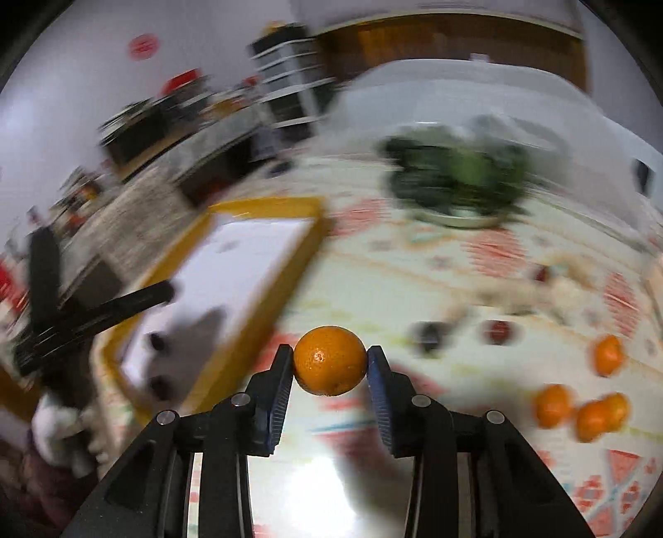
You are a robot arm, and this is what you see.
[request] Which has the larger depth value, the surface at (170,332) or the surface at (361,329)?
[reply] The surface at (170,332).
[request] What's the length of the vector from the surface at (164,312) to the surface at (497,141)? Roughly is fine.
[reply] 52 cm.
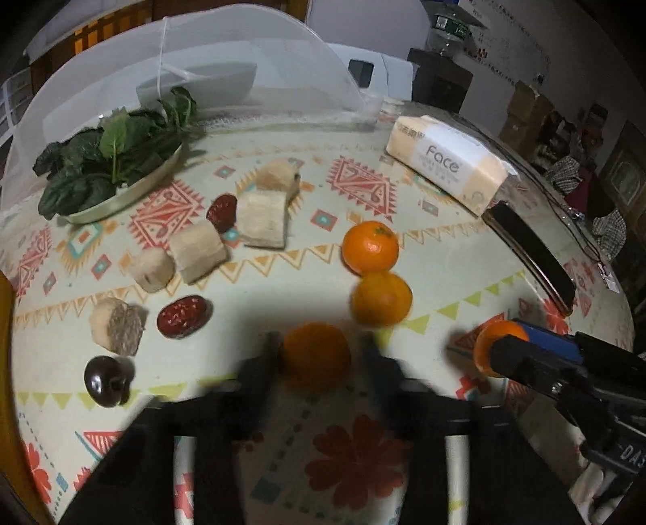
[request] Which has the larger depth value, the surface at (514,263) or the surface at (481,94)?
[reply] The surface at (481,94).
[request] What's the length of the vector from the surface at (161,377) to the surface at (361,348)? Roughly is fine.
[reply] 11 cm.
